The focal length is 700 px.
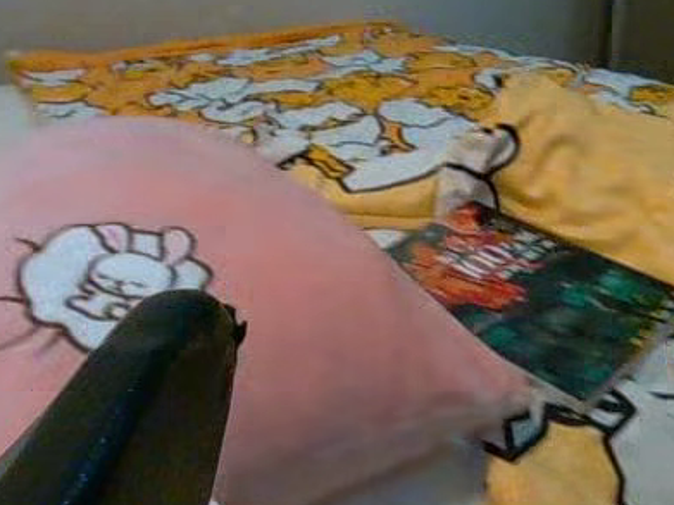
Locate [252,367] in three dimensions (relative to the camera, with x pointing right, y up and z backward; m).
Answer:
(-0.032, -0.045, -0.276)

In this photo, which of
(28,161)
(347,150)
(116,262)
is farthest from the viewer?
(347,150)

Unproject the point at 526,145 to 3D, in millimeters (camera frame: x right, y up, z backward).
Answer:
(156, 88, -564)

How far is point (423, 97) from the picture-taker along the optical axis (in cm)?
95.1

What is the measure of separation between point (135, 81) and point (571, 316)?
35.48 inches

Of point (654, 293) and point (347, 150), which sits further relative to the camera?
point (347, 150)

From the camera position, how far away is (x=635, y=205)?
532mm

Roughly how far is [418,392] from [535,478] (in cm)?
9.1

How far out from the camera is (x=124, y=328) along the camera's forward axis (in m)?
0.09

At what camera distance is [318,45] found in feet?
4.40

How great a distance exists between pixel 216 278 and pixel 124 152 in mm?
130

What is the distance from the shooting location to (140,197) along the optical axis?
34.3 centimetres

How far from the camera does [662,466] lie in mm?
372

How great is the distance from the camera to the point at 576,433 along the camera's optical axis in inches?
14.61

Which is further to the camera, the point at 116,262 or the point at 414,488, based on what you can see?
the point at 414,488

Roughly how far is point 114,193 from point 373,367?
0.487 ft

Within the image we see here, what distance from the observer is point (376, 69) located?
44.54 inches

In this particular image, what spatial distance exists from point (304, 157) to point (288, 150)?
3.2 cm

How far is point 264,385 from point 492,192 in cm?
35.4

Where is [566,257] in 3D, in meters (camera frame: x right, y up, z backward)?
(0.169, -0.004, -0.501)

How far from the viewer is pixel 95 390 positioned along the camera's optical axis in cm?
7.3

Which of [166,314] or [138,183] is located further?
[138,183]

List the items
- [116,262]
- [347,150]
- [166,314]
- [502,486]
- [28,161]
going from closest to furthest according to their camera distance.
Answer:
1. [166,314]
2. [116,262]
3. [502,486]
4. [28,161]
5. [347,150]
